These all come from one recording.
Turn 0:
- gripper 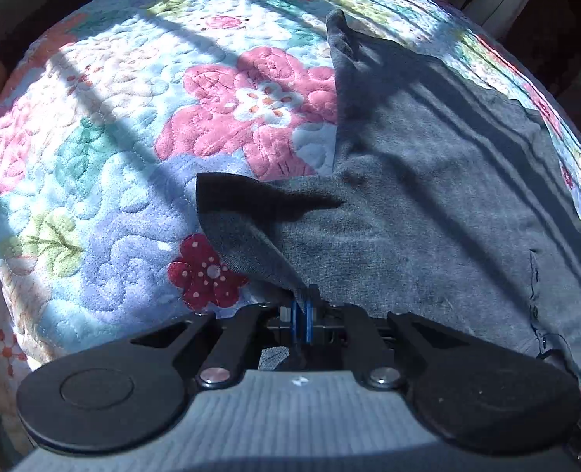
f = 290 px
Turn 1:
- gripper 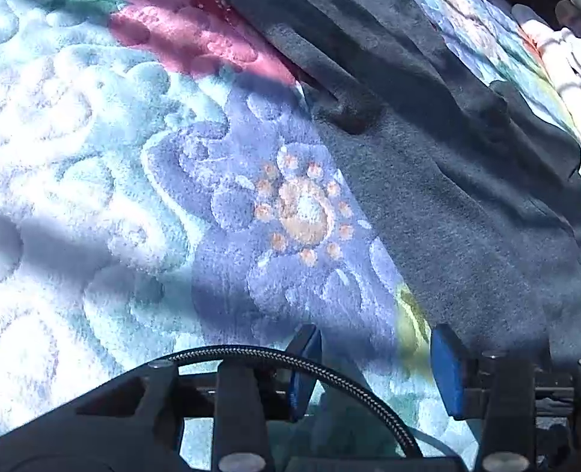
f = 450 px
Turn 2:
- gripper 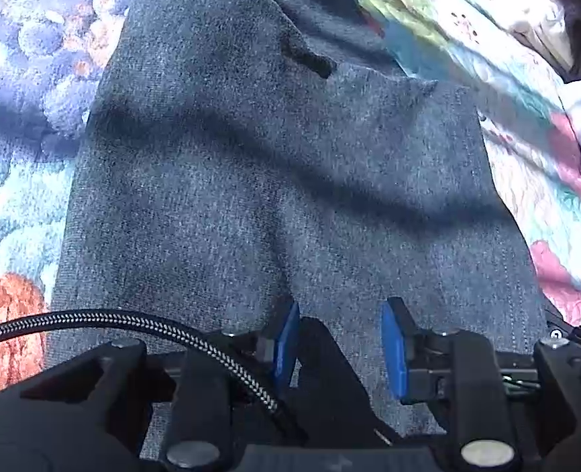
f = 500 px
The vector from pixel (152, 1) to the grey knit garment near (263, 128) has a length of seven centimetres.
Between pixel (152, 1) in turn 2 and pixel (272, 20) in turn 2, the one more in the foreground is pixel (152, 1) in turn 2.
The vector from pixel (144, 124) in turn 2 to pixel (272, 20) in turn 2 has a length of nine centimetres.
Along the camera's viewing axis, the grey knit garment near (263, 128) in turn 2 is twenty centimetres out.
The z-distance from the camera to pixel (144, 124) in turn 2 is seventeen centimetres.
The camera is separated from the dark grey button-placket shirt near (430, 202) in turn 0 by twenty-one centimetres.
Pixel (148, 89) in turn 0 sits nineteen centimetres from the camera.
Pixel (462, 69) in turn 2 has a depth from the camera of forty-two centimetres.
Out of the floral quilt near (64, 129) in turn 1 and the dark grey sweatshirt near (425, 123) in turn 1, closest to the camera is the floral quilt.
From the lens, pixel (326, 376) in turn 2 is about seventeen centimetres away.
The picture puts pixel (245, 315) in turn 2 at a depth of seventeen centimetres.
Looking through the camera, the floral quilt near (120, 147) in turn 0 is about seventeen centimetres away.
